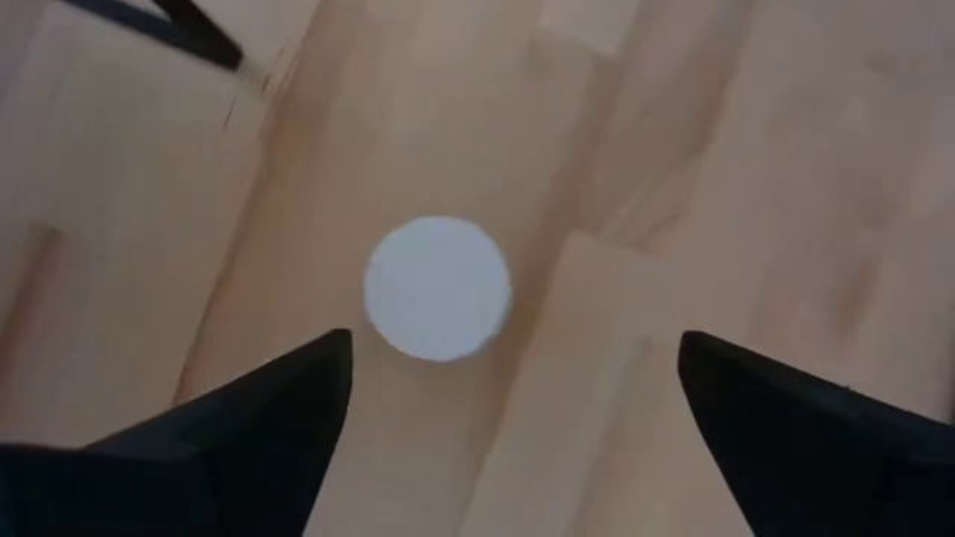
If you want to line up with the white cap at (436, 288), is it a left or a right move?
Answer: left
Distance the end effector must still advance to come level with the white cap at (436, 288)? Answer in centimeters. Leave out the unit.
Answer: 4
